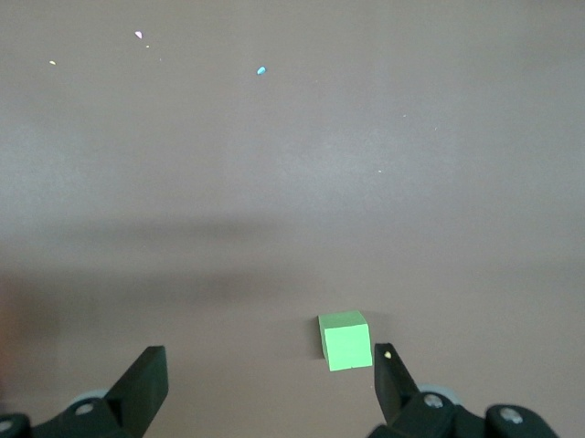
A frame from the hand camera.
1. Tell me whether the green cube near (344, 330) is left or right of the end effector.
right
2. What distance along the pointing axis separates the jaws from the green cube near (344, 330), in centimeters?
29.6 cm
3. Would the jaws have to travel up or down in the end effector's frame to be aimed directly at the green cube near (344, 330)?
down
